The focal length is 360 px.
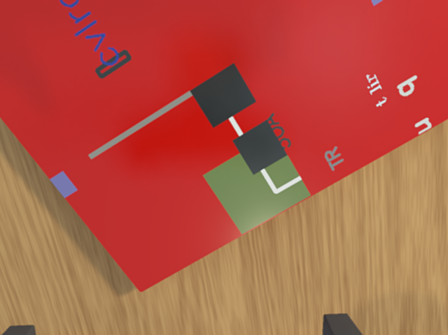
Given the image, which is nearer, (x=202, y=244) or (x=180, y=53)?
(x=180, y=53)

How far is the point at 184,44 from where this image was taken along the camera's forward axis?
0.14 m

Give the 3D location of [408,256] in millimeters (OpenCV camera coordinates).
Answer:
(93, 45, 180)

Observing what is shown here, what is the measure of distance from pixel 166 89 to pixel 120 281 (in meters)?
0.10

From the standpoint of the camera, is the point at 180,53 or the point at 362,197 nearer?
the point at 180,53

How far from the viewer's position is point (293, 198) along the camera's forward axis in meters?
0.16

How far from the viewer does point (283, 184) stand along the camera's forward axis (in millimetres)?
156

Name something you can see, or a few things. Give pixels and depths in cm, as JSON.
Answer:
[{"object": "book", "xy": [219, 101], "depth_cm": 14.6}]

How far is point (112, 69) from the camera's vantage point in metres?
0.14

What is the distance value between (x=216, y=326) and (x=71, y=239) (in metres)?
0.09

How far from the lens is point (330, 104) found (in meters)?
0.15

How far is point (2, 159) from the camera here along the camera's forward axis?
15.9 centimetres

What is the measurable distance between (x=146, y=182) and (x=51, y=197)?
48 mm

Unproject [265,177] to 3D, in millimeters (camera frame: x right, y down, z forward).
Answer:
(18, 4, 155)

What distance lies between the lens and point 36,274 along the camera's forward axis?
0.18 m

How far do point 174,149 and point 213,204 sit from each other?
0.03m

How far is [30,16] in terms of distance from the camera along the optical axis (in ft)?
0.44
